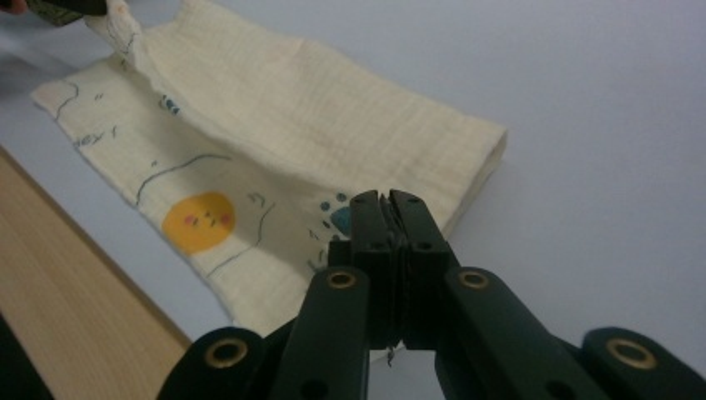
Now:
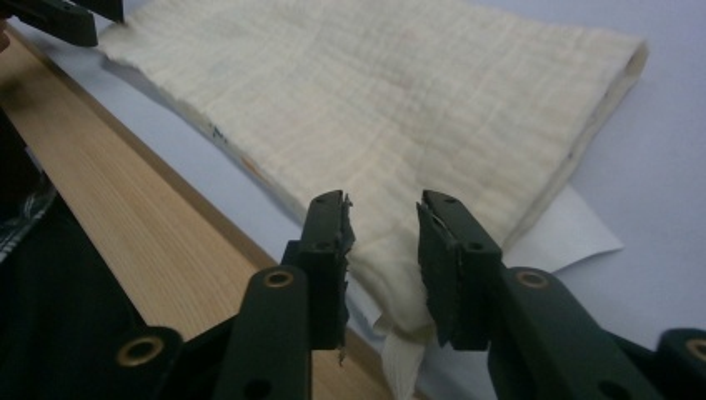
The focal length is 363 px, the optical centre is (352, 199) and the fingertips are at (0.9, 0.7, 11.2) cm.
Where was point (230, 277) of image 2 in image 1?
[145, 345]
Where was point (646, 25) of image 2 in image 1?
[507, 122]
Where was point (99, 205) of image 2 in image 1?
[9, 269]
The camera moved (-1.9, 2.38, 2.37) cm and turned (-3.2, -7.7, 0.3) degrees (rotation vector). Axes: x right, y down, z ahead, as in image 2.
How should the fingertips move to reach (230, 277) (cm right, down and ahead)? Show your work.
In image 1: (145, 345)
Lens distortion: small
With the camera's turn undone = (145, 345) rotated by (3.2, 7.7, -0.3) degrees = (209, 315)
Disparity in y = 315 − 277 = 38 px
Pixels from centre = 315 − 199 = 116 px
Depth = (focal length × move down − pixels from centre × move ahead) / disparity = (363 × 2.38 − 116 × 2.37) / 38 = (863.94 − 274.92) / 38 = 589.02 / 38 = 15.5 cm
Right of the camera = (x − centre x) × depth / focal length = (230 − 352) × 15.5 / 363 = -5.2 cm
Down from the camera = (y − centre y) × depth / focal length = (277 − 199) × 15.5 / 363 = 3.3 cm
Offset = (right, down, depth) − fingertips = (-5.2, 3.3, 15.5) − (0.9, 0.7, 11.2) = (-6.1, 2.6, 4.3) cm
Would the fingertips close on that exact spot? no
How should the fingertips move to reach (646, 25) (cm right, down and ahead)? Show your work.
In image 1: (507, 122)
Lens distortion: small
With the camera's turn undone = (507, 122) rotated by (3.2, 7.7, -0.3) degrees = (571, 93)
Disparity in x = 571 − 646 = -75 px
Pixels from centre = 571 − 352 = 219 px
Depth = (focal length × move right − pixels from centre × move ahead) / disparity = (363 × (-1.9) − 219 × 2.37) / (-75) = (-689.7 − 519.03) / (-75) = -1208.73 / (-75) = 16.1 cm
Right of the camera ≈ 13.2 cm
Down from the camera ≈ -7.8 cm
Offset = (right, down, depth) − fingertips = (13.2, -7.8, 16.1) − (0.9, 0.7, 11.2) = (12.3, -8.5, 4.9) cm
Would the fingertips close on that exact spot? no
